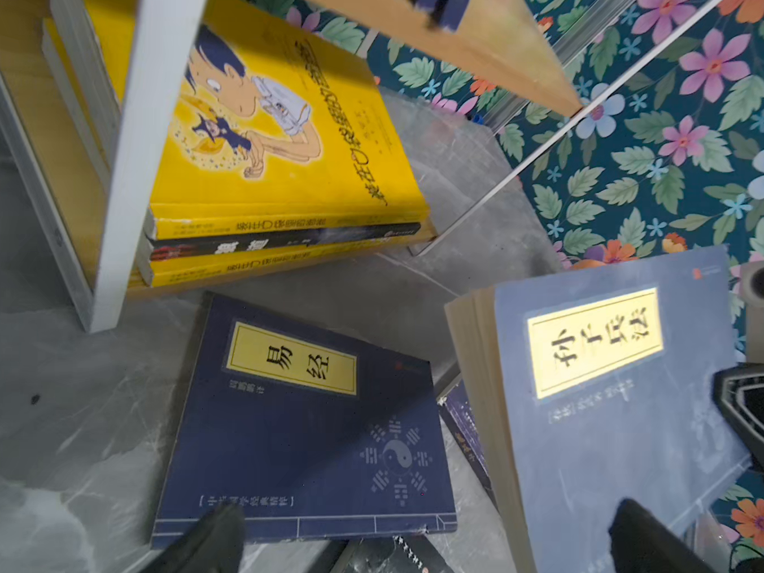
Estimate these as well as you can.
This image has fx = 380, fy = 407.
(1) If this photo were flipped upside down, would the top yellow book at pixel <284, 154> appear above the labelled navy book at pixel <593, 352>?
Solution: No
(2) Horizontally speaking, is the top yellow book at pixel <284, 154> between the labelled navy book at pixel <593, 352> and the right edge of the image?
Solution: No
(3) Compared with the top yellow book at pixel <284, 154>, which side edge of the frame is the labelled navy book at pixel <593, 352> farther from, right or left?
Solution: Left
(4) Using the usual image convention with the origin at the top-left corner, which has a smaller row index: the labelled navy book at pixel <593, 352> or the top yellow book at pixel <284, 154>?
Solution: The top yellow book
